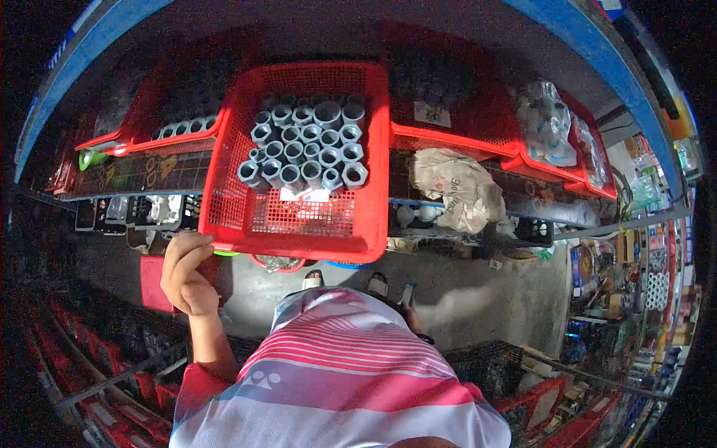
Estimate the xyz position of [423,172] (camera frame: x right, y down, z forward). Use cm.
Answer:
(11.7, -10.8, 40.1)

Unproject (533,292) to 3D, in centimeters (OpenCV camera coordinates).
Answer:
(137.8, 48.0, 139.4)

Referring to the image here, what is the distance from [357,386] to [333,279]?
1.09 meters

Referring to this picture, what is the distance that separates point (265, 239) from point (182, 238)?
0.18 m

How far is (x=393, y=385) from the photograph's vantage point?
0.623ft

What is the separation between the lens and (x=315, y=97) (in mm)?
356

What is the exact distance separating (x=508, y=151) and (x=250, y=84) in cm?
51.5

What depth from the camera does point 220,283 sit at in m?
1.14

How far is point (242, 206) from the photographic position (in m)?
0.38

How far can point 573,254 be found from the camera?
5.106ft

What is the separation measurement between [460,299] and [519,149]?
1.19 m

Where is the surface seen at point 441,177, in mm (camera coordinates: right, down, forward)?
(147, -98, 389)

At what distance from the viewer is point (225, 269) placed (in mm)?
1145

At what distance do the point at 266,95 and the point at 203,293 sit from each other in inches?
14.32

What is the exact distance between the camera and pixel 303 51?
353 millimetres

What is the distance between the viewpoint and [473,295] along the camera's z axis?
132.6 cm

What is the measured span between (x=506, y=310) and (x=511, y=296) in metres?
0.10

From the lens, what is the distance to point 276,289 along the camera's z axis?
47.87 inches
